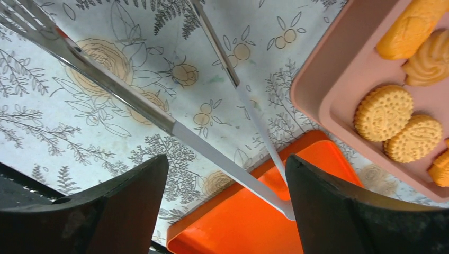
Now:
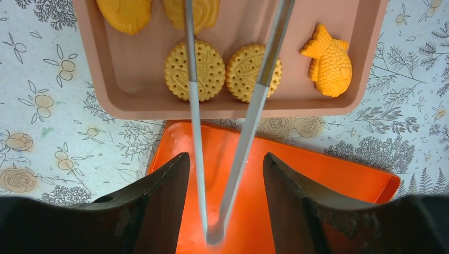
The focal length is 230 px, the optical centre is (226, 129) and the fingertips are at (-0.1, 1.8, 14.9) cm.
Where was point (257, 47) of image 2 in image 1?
[437, 123]
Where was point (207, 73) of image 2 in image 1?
[393, 122]
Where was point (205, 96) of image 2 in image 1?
[377, 137]
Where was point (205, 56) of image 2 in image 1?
[404, 108]
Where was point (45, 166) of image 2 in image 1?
[183, 110]
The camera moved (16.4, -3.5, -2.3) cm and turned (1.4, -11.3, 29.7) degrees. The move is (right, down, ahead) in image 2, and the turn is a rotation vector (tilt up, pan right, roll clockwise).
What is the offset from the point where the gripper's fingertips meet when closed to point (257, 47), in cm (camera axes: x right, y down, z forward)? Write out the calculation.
In image 1: (437, 123)
Lens distortion: small
Corrected for the turn = (437, 123) rotated by (-1.4, 11.3, -29.7) degrees = (497, -13)
Parallax in x = 497 − 257 = 240 px
Pixels from centre = 497 − 226 = 271 px
Depth = (focal length × move right − pixels from centre × move ahead) ÷ parallax = (230 × 16.4 − 271 × (-2.3)) ÷ 240 = (3772 − (-623.3)) ÷ 240 = 4395.3 ÷ 240 = 18.3 cm
Right of the camera = (x − centre x) × depth ÷ focal length = (257 − 226) × 18.3 ÷ 230 = 2.5 cm
Down from the camera = (y − centre y) × depth ÷ focal length = (47 − 129) × 18.3 ÷ 230 = -6.5 cm
Offset = (right, down, depth) − fingertips = (2.5, -6.5, 18.3) − (-0.1, 1.8, 14.9) = (2.6, -8.3, 3.4) cm
Would closing now pinch that exact spot? no
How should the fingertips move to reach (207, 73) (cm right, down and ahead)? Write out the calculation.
In image 1: (393, 122)
Lens distortion: small
Corrected for the turn = (393, 122) rotated by (-1.4, 11.3, -29.7) degrees = (441, 18)
Parallax in x = 441 − 207 = 234 px
Pixels from centre = 441 − 226 = 215 px
Depth = (focal length × move right − pixels from centre × move ahead) ÷ parallax = (230 × 16.4 − 215 × (-2.3)) ÷ 234 = (3772 − (-494.5)) ÷ 234 = 4266.5 ÷ 234 = 18.2 cm
Right of the camera = (x − centre x) × depth ÷ focal length = (207 − 226) × 18.2 ÷ 230 = -1.5 cm
Down from the camera = (y − centre y) × depth ÷ focal length = (73 − 129) × 18.2 ÷ 230 = -4.4 cm
Offset = (right, down, depth) − fingertips = (-1.5, -4.4, 18.2) − (-0.1, 1.8, 14.9) = (-1.4, -6.2, 3.3) cm
Would closing now pinch that exact spot? no
